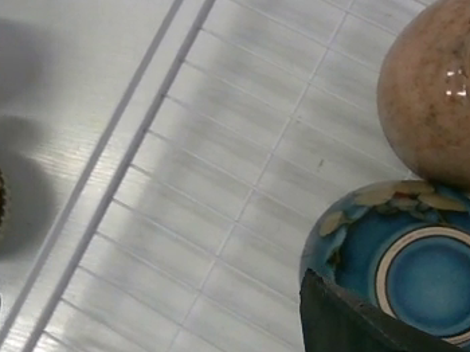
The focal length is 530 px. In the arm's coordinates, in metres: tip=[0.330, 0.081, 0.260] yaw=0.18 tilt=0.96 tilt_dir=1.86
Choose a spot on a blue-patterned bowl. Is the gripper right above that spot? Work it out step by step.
Blue-patterned bowl: at (412, 246)
Where the gripper would land: (214, 270)
Error right in the picture ≈ 0.110 m
Error up in the picture ≈ 0.014 m
Picture right, in the arm's axes = (cos(yaw), sin(yaw)) = (cos(0.18), sin(0.18)) = (0.984, 0.179)
Picture up, in the arm's axes = (-sin(yaw), cos(yaw)) = (-0.179, 0.984)
Move = error right × picture right + error up × picture up = 0.110 × (0.984, 0.179) + 0.014 × (-0.179, 0.984) = (0.106, 0.033) m
New position = tip + move = (0.330, 0.081) + (0.106, 0.033) = (0.436, 0.114) m
Distance to move = √(0.106² + 0.033²) = 0.111 m
Lined up (within 0.02 m)? 0.111 ≥ 0.02, so no
